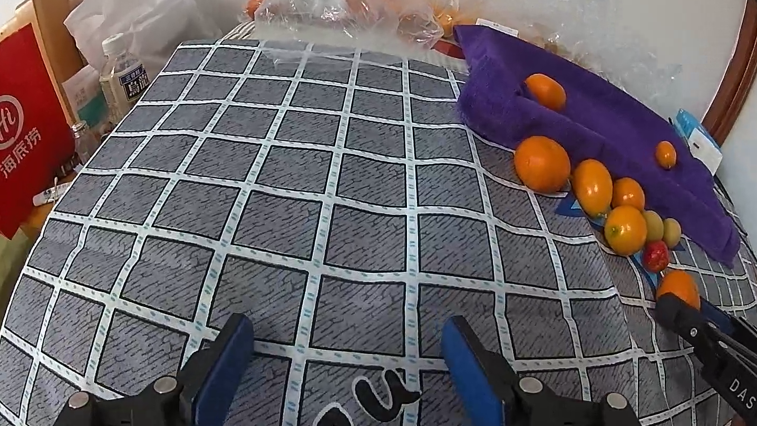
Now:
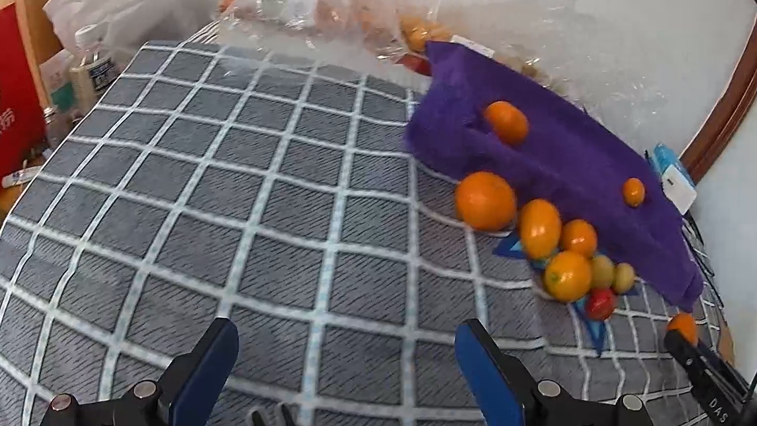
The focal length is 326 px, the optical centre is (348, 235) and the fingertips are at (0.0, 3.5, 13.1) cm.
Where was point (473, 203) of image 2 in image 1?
[532, 166]
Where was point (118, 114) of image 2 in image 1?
[164, 107]
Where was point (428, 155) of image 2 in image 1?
[481, 126]
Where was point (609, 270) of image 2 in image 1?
[660, 224]
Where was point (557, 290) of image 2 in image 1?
[618, 243]
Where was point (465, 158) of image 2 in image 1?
[517, 126]
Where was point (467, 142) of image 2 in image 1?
[520, 108]
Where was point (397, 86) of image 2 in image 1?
[438, 67]
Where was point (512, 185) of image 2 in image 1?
[565, 148]
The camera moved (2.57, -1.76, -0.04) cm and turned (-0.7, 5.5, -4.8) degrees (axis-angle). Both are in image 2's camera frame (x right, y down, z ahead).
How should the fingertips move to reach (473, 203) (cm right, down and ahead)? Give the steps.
Match in image 1: (532, 166)
Lens distortion: too large to triangulate
Depth by eye ≈ 18.4 cm
Right of the camera ≈ 7.5 cm
Down from the camera ≈ -1.9 cm
From the fingertips = (right, down, depth) - fingertips = (7.5, -1.9, 18.4) - (0.0, 3.5, 13.1) = (7.5, -5.4, 5.3) cm
Between the fingers? no
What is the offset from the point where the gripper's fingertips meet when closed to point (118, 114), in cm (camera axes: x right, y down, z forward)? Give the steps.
Match in image 1: (164, 107)
Lens distortion: too large to triangulate
Depth by eye ≈ 18.7 cm
Right of the camera ≈ -17.3 cm
Down from the camera ≈ -9.2 cm
From the fingertips = (right, down, depth) - fingertips = (-17.3, -9.2, 18.7) - (0.0, 3.5, 13.1) = (-17.3, -12.7, 5.6) cm
Between the fingers? no
